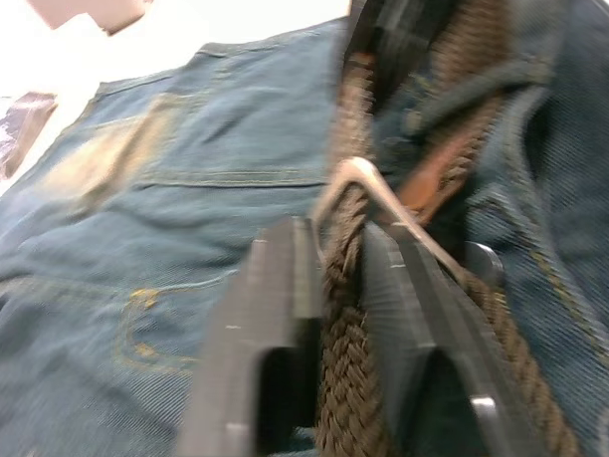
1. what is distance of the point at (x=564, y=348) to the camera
About 10.4 centimetres
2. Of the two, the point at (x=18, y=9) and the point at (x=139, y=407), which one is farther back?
The point at (x=18, y=9)
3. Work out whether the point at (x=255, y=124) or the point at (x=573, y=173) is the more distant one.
The point at (x=255, y=124)
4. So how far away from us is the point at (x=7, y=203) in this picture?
About 36.2 centimetres
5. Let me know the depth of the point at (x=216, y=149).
About 26.8 centimetres
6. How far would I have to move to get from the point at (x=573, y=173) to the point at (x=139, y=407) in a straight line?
About 18.6 centimetres
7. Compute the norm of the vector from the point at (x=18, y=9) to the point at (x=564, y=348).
About 80.6 centimetres
